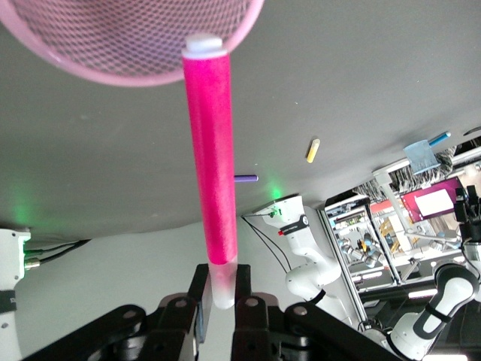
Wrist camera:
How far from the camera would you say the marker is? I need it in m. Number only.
0.094
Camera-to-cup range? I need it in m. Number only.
0.133
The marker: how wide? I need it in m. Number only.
0.013
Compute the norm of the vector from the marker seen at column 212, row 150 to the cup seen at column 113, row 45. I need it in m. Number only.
0.083
